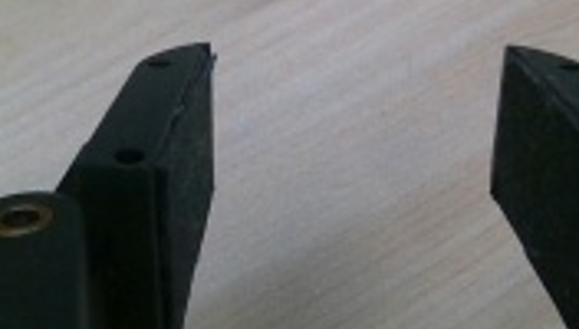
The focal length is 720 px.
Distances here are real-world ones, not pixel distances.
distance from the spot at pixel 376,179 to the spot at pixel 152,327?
Measured in 3D, the distance from the spot at pixel 376,179 to the spot at pixel 152,327 is 7.4 centimetres.
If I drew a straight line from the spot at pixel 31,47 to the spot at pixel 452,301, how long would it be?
The real-world distance between the spot at pixel 31,47 and the spot at pixel 452,301 is approximately 10.1 centimetres.
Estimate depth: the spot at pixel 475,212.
In camera coordinates, the spot at pixel 475,212 has a depth of 14.5 centimetres.
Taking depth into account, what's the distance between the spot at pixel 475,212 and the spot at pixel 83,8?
The distance from the spot at pixel 475,212 to the spot at pixel 83,8 is 9.6 centimetres.
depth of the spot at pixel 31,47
The camera sees the spot at pixel 31,47 at a depth of 15.3 centimetres.
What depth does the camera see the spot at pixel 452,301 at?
From the viewpoint of this photo, the spot at pixel 452,301 is 13.7 centimetres away.
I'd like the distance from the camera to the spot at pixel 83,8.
Looking through the camera, the spot at pixel 83,8 is about 15.8 centimetres away.
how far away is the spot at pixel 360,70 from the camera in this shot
The z-distance from the camera to the spot at pixel 360,70 is 15.8 centimetres.
